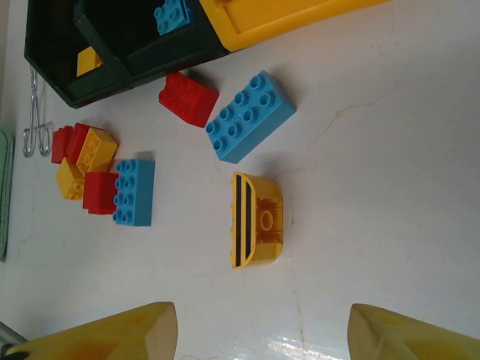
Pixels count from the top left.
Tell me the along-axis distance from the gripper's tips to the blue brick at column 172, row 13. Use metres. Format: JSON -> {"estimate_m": 0.255}
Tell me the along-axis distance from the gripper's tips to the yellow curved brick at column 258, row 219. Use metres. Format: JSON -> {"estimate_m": 0.113}
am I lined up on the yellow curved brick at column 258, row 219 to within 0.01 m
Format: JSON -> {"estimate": false}
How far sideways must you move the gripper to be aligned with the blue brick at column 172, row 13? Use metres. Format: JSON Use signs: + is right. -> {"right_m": -0.078}
